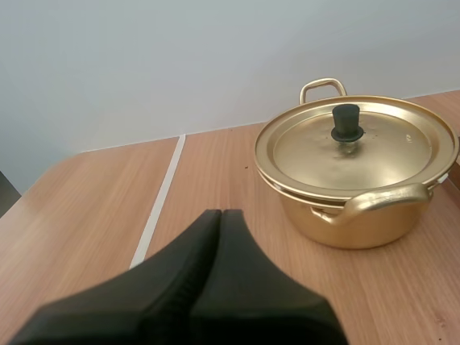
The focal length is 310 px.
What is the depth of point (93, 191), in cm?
40.8
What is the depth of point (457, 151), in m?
0.23
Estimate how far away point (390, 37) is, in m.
0.43
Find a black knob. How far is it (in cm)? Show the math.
Location: (346, 122)
Edge pixels: (347, 104), (347, 142)
Apparent size = 142 - 104 = 38 px
Real size: about 3.2 cm
Depth = focal length * real size / apparent size = 310 * 3.2 / 38 = 26.1 cm
